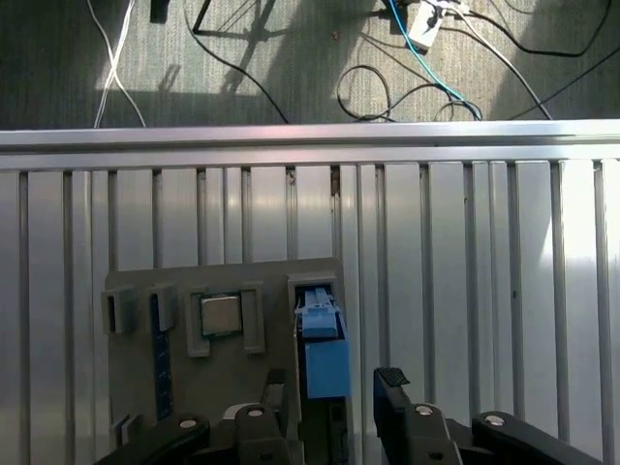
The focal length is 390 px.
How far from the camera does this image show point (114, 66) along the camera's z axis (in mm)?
1194

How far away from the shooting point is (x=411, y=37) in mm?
1193

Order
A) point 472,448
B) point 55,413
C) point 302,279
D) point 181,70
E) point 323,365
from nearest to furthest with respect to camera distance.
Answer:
point 472,448 < point 323,365 < point 302,279 < point 55,413 < point 181,70

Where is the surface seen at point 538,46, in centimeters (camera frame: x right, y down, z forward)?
(73.9, -60.9, 121.8)

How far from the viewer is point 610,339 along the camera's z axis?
0.345 meters

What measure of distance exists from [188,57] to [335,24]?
473 millimetres

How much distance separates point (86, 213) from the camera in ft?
1.123

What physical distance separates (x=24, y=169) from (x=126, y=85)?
99.7 centimetres

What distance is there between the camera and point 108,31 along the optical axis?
1.195 m

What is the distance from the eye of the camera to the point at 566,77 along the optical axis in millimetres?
1216

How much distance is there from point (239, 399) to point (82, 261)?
0.185 meters

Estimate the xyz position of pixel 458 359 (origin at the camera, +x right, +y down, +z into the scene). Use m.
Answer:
(0.135, 0.110, 0.342)

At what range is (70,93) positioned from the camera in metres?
1.192

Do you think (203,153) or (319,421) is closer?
(319,421)

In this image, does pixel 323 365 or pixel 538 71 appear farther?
pixel 538 71

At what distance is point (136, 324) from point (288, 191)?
175 mm

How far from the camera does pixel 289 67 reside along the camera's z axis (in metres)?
1.198

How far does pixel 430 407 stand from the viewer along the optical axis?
0.113m

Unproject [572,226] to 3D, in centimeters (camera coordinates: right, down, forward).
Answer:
(24.1, -1.0, 34.7)

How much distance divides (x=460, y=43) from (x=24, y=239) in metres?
1.296

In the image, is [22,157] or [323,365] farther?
[22,157]

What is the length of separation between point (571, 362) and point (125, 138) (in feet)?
1.475

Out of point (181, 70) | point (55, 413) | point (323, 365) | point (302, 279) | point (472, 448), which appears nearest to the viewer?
point (472, 448)
